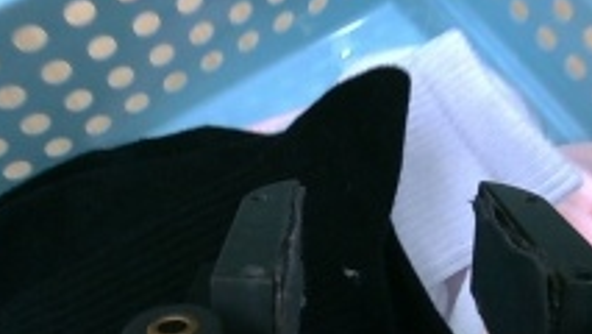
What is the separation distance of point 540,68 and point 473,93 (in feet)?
0.147

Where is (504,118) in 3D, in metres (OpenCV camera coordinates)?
(0.066, -0.015, 0.186)

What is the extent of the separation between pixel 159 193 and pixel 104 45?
0.047 m

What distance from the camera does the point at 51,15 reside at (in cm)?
16.9

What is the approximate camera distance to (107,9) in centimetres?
17.6

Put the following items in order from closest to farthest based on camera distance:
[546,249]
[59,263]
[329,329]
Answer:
[546,249], [329,329], [59,263]

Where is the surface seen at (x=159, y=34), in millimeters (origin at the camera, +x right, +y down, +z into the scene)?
(-42, -41, 194)

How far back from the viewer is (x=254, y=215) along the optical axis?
92 millimetres

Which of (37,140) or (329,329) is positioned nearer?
(329,329)

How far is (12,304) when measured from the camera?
18.7 centimetres

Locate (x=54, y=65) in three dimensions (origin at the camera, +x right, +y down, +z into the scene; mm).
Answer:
(-70, -29, 182)

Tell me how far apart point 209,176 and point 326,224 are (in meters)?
0.048

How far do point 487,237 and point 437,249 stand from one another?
0.290ft

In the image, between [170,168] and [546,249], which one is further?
[170,168]

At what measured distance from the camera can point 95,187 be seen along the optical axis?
7.67 inches

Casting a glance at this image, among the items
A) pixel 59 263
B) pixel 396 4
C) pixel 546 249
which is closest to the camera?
pixel 546 249

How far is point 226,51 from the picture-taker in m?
0.218

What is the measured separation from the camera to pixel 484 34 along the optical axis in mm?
236

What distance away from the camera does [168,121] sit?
229 millimetres

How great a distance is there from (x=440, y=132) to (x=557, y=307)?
0.126 meters

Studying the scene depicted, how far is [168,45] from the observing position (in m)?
0.201

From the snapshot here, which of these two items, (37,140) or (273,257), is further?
(37,140)
